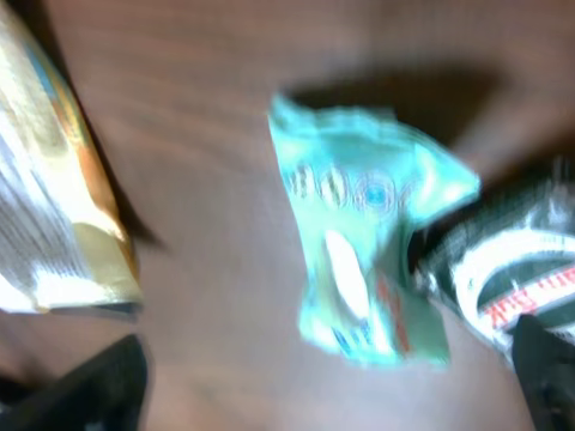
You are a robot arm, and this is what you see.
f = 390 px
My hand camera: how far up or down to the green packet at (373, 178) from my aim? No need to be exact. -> Should be 29 mm up.
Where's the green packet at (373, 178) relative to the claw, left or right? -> I'd say right.
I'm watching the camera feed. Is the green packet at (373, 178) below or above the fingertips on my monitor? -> In the 2D image, the green packet at (373, 178) is above the fingertips.
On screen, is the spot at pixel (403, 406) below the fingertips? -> Yes.
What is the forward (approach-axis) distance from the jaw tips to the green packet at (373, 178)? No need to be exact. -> 47 mm forward.
